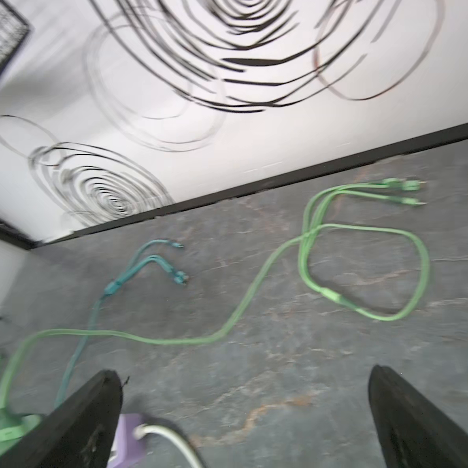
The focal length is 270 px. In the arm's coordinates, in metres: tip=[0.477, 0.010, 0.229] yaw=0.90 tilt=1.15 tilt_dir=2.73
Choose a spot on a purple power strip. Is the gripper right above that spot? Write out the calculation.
Purple power strip: at (127, 452)
Going straight down, the gripper lands at: (353, 408)
Error right in the picture ≈ -0.263 m
Error up in the picture ≈ -0.034 m
Picture right, in the arm's axes = (cos(yaw), sin(yaw)) = (cos(0.90), sin(0.90)) = (0.622, 0.783)
Picture up, in the arm's axes = (-sin(yaw), cos(yaw)) = (-0.783, 0.622)
Move = error right × picture right + error up × picture up = -0.263 × (0.622, 0.783) + (-0.034) × (-0.783, 0.622) = (-0.137, -0.227) m
New position = tip + move = (0.477, 0.010) + (-0.137, -0.227) = (0.340, -0.217) m
Distance to move = √((-0.137)² + (-0.227)²) = 0.265 m
Lined up (within 0.02 m)? 0.265 ≥ 0.02, so no
